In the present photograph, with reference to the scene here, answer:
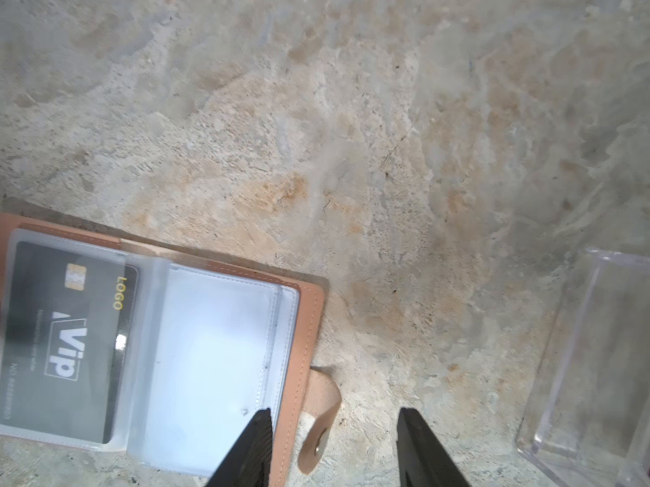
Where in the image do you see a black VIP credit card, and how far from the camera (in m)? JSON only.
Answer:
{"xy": [64, 339], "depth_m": 0.149}

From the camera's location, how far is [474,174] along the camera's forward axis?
0.145m

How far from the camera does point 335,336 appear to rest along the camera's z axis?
149 millimetres

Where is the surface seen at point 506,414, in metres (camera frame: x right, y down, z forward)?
(0.096, 0.084, 0.148)

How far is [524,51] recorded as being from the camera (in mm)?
142

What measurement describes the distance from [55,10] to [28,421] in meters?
0.190

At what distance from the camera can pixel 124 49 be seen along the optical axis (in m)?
0.148

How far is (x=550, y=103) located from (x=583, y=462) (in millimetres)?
174

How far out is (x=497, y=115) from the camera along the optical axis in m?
0.143

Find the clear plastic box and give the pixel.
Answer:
[612, 339]

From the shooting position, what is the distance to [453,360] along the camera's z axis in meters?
0.148

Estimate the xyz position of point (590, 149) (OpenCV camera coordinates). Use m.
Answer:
(0.130, -0.043, 0.142)

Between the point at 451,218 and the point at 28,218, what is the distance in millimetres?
209

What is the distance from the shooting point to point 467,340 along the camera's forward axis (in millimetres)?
147

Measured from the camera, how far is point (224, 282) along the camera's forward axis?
0.147 m

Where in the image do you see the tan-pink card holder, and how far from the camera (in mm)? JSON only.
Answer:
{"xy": [313, 320], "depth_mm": 149}

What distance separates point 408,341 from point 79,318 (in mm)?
165
